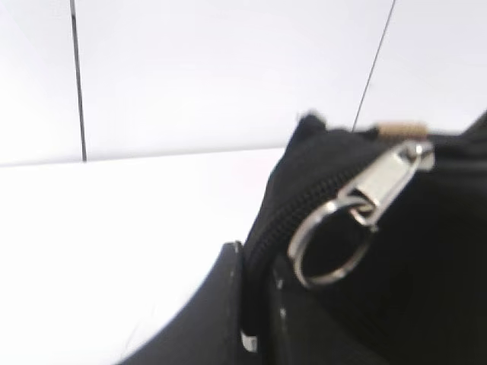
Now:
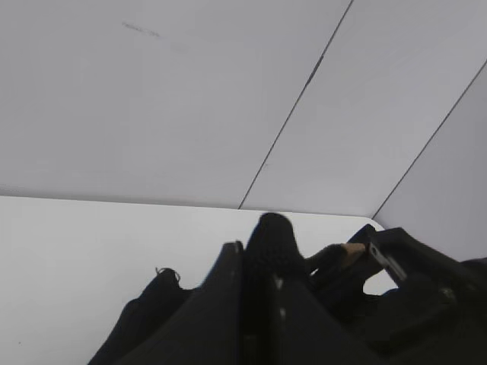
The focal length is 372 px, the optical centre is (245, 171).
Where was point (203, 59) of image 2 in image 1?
out of view
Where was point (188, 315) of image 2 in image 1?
on the gripper
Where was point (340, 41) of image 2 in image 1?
out of view
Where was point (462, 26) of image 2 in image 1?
out of view
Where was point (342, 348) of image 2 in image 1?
on the gripper
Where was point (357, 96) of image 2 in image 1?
out of view
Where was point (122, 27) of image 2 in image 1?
out of view
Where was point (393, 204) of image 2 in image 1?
out of view
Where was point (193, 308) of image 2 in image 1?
on the gripper
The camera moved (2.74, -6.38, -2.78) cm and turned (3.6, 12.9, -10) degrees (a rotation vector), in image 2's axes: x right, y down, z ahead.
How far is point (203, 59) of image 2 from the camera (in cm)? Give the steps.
Match in image 1: out of view, so can't triangulate
Estimated depth ≈ 46.5 cm
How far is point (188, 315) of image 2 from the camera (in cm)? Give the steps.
Match in image 1: it moves with the camera, so can't triangulate
Estimated depth ≈ 7.8 cm
